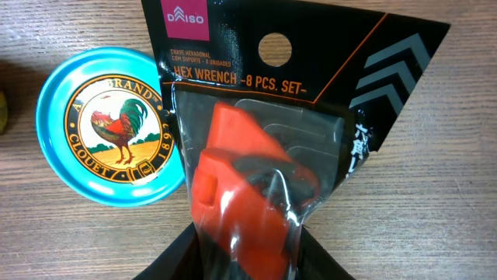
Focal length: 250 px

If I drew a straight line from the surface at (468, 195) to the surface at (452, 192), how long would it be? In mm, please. 11
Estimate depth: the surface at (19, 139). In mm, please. 144
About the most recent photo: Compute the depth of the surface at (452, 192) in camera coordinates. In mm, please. 157
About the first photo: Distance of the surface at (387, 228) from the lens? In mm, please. 162
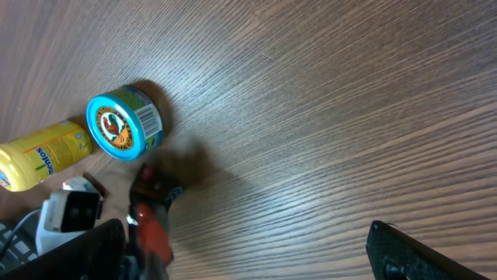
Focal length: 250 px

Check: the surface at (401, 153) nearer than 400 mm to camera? yes
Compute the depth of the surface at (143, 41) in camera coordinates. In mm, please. 232
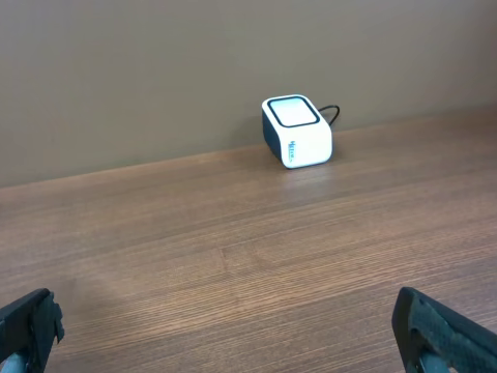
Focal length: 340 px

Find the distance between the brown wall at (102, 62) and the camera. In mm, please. 532
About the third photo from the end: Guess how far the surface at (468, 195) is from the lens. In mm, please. 158
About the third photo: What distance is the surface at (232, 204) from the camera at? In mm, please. 469
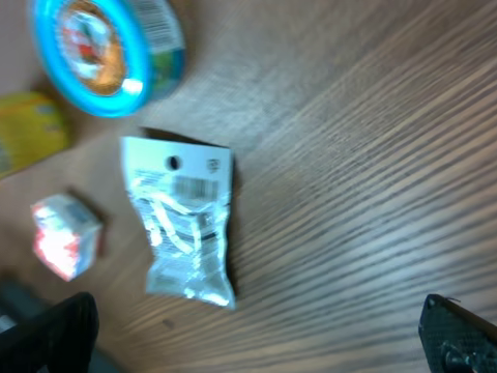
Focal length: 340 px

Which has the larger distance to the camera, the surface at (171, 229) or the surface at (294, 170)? surface at (171, 229)
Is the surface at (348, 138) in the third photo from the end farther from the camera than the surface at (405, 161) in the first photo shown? yes
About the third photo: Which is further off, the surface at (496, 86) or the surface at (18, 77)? surface at (496, 86)
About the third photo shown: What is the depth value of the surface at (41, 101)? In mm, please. 532
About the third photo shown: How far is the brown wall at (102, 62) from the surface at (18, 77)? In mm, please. 133
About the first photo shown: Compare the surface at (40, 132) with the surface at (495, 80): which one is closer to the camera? surface at (40, 132)
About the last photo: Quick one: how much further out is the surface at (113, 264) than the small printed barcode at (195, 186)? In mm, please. 131
